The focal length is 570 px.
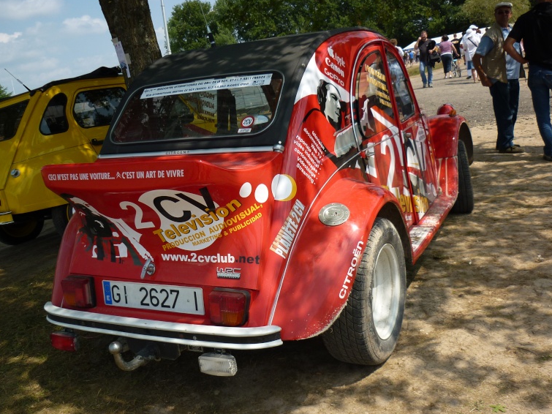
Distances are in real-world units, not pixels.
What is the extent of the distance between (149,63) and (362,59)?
2667 millimetres

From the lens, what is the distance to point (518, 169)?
7425mm

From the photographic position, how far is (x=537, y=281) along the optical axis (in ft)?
13.8

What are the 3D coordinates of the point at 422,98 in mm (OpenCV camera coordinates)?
(4436, -3294, 17197)

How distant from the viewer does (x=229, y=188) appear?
284 centimetres

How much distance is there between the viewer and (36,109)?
296 inches

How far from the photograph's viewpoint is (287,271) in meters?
2.99

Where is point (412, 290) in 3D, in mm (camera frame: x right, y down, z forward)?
(1057, 647, 4370)

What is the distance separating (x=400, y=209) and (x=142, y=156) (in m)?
1.77

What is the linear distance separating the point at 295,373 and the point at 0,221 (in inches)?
199

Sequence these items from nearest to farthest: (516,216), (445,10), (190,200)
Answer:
(190,200), (516,216), (445,10)

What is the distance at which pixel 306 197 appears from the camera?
10.6ft

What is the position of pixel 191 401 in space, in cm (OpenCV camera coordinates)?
(-50, 115, 334)

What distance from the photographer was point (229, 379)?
11.6 ft

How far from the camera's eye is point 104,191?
289 cm

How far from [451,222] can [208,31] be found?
3.09 meters

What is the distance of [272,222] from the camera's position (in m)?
3.02

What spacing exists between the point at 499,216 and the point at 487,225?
0.98 ft

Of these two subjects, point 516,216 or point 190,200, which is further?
point 516,216

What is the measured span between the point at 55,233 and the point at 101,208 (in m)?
6.12

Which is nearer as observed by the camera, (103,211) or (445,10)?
(103,211)

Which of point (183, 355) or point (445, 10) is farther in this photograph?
point (445, 10)

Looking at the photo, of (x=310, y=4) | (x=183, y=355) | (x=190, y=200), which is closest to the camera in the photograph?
(x=190, y=200)
